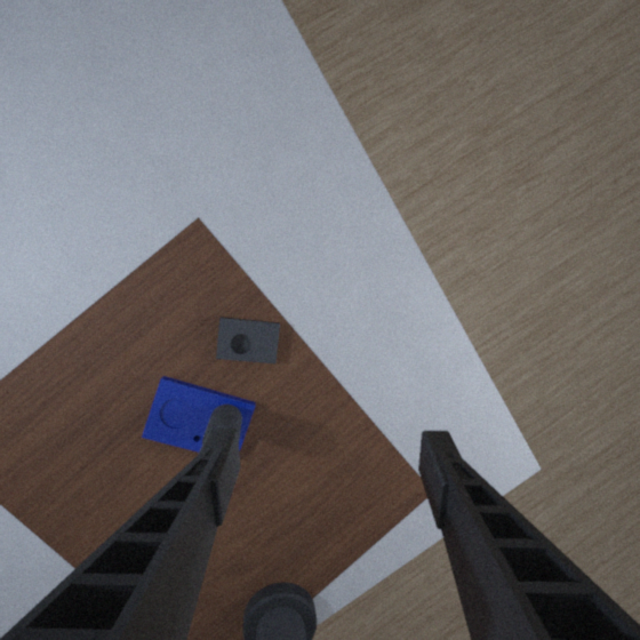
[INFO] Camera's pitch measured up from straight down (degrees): 11
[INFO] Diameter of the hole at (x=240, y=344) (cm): 2.3
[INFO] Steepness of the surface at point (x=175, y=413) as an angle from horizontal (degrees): 0
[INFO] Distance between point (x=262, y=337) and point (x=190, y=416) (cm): 11.9
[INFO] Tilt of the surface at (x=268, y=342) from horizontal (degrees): 0
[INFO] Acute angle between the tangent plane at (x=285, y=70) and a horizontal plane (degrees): 0
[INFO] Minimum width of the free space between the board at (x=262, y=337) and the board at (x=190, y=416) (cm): 3.8
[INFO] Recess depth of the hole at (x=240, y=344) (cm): 1.1
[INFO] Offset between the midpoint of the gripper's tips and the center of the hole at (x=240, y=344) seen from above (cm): 4.9
